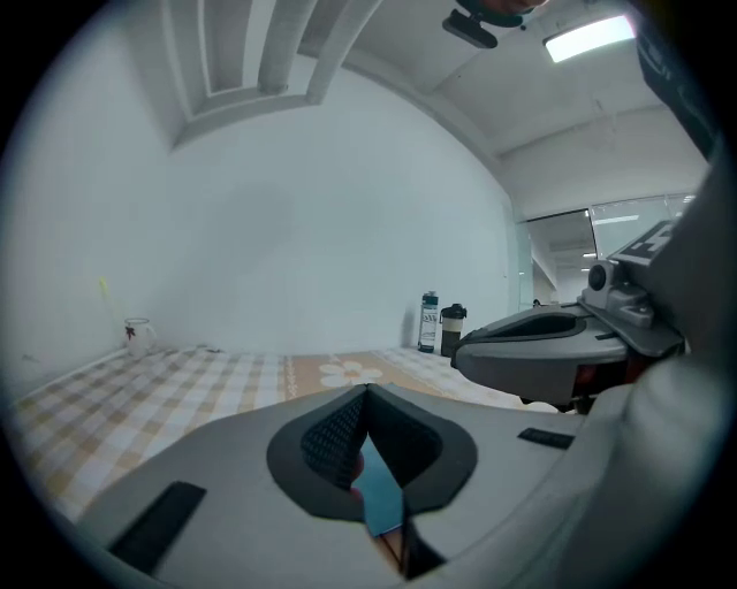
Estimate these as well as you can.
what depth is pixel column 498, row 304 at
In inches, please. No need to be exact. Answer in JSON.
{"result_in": 50}
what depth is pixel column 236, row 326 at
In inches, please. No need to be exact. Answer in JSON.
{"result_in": 18}
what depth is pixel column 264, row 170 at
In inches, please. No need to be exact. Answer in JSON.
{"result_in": 19}
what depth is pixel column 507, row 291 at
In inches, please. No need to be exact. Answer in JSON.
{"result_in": 55}
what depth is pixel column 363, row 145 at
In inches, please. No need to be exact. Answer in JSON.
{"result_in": 27}
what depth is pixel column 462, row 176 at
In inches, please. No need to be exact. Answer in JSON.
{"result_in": 43}
